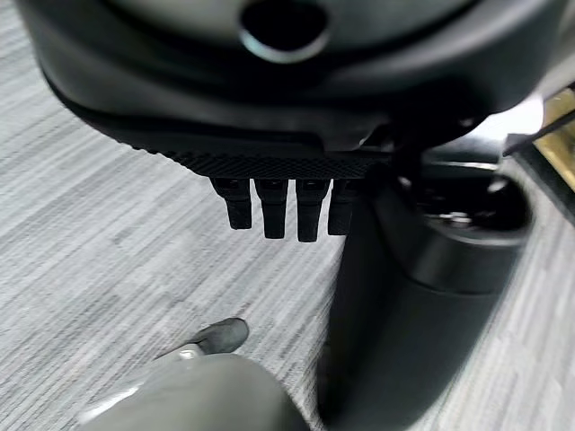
(1) dist the surface at column 60, row 218 to the surface at column 384, row 408, in cm?
Solution: roughly 65.0 cm
(2) Who's closer to the camera, the surface at column 364, row 256 or the surface at column 111, row 234?
Solution: Pretty sure it's the surface at column 364, row 256.
(3) Which is the more faraway one, the surface at column 387, row 347 or the surface at column 529, row 68?
Solution: The farther one is the surface at column 387, row 347.
(4) From the camera, how far is the surface at column 60, row 218, in cm?
Solution: Looks like 51.6 cm.
(5) Estimate depth: the surface at column 384, row 408. Report lengths in cm.
Solution: It's about 8.7 cm away.
(6) What's the distance from my viewpoint to the surface at column 230, row 347, in cm?
Solution: It's roughly 49.1 cm from the lens.
